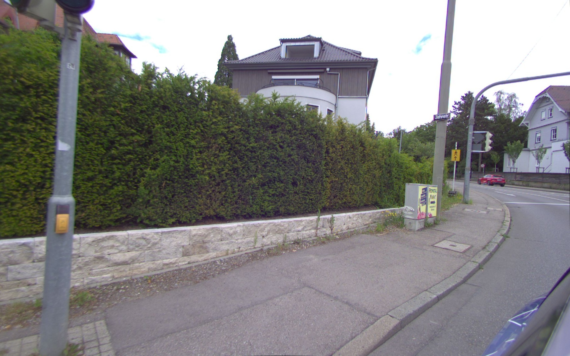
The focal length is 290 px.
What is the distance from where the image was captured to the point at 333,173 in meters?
6.97

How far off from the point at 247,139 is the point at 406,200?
4.46 metres

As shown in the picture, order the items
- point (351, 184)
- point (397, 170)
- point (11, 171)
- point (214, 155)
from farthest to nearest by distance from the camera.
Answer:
point (397, 170) > point (351, 184) > point (214, 155) > point (11, 171)

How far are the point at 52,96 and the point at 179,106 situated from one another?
154 cm

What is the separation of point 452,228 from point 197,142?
6.59 meters

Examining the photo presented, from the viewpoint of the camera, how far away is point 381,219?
7.80 meters

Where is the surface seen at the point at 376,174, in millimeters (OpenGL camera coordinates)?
(2701, -2, -8359)

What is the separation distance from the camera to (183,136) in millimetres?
4504

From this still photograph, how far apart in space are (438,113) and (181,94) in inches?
290

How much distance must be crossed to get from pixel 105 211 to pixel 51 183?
2.14 feet

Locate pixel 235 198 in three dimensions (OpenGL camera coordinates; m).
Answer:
(-0.79, -0.40, -5.05)

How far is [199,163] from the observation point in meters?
4.64

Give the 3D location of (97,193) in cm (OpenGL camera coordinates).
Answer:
(-234, -24, -375)

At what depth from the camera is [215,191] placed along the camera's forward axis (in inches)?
191

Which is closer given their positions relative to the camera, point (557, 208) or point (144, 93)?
point (144, 93)

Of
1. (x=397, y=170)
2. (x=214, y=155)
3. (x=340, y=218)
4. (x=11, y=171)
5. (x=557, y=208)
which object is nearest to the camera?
(x=11, y=171)

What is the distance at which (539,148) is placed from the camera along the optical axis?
4772cm

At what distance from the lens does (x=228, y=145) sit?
5020 millimetres

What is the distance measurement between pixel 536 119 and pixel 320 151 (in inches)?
2342

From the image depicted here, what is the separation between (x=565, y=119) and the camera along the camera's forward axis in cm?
4202

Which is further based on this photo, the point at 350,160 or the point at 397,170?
the point at 397,170

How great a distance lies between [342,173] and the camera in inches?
284
